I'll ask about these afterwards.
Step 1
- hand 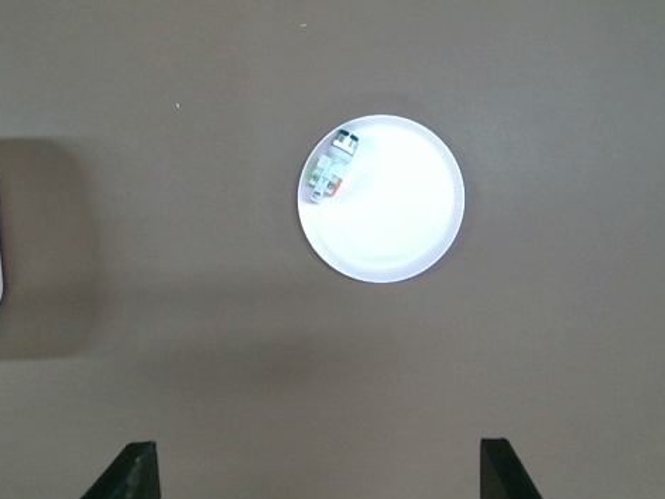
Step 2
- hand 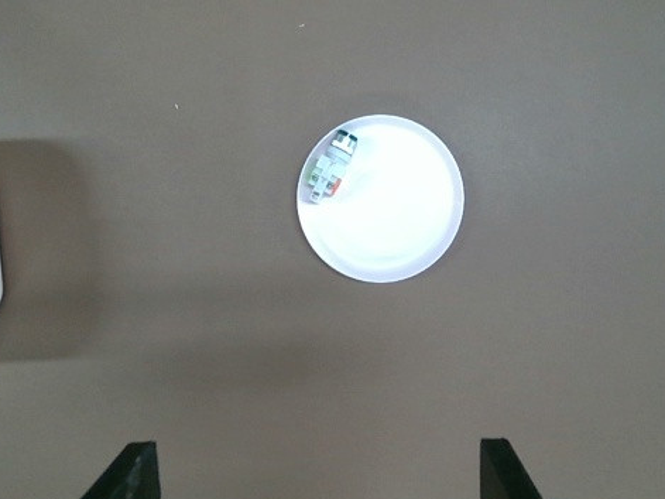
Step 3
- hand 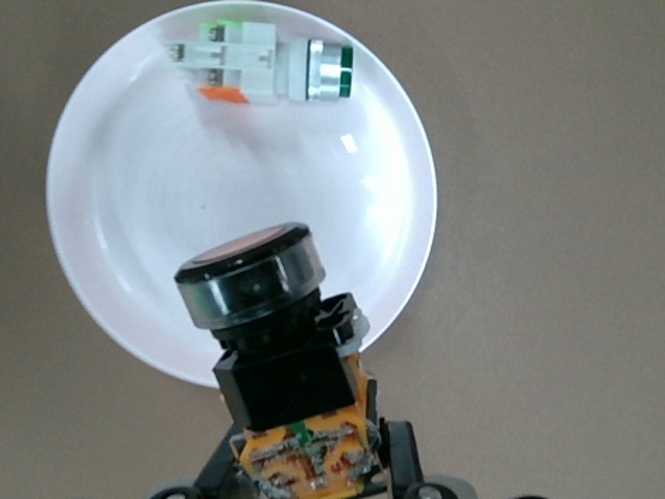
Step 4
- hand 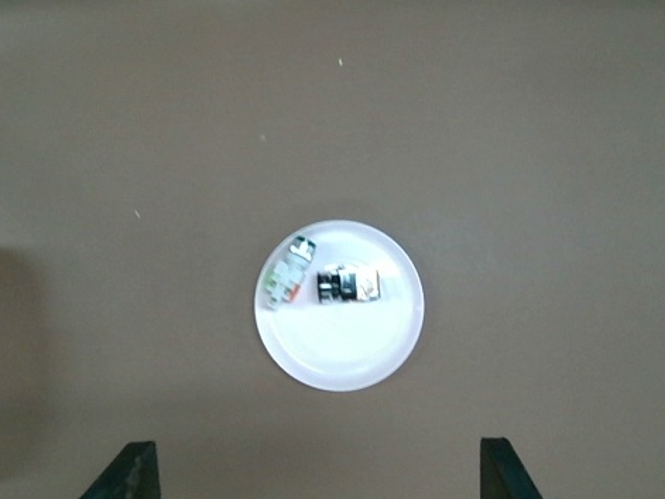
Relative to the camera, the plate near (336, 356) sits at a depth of 60.7 cm.
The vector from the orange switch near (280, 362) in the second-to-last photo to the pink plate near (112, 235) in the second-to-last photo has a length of 18.2 cm.
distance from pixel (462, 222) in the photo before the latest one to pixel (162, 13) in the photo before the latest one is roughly 18.1 cm
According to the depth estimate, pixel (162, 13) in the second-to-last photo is 26.7 cm from the camera.
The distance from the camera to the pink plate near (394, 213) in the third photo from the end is 61.8 cm.
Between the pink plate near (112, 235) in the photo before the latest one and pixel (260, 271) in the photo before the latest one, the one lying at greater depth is the pink plate near (112, 235) in the photo before the latest one.
